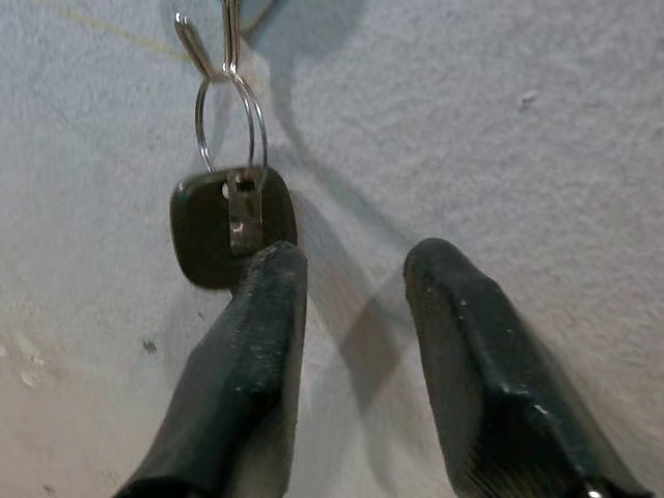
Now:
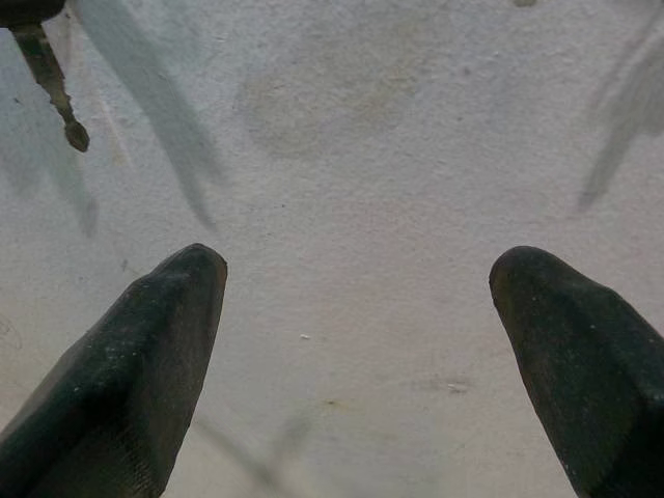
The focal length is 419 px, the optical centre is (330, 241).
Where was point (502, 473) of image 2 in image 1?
out of view
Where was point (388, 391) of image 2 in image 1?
out of view
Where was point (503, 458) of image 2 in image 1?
out of view
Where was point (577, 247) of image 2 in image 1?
out of view
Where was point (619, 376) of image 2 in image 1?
on the gripper
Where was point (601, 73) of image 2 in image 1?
out of view
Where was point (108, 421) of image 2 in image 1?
on the gripper
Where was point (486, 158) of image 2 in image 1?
out of view
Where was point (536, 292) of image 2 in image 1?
on the gripper
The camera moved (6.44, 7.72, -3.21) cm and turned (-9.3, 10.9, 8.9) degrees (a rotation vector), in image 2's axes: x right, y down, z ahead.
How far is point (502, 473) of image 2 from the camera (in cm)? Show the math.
In image 1: out of view, so can't triangulate
Estimated depth ≈ 26.3 cm
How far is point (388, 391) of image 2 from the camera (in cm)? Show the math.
In image 1: out of view, so can't triangulate
Estimated depth ≈ 24.1 cm
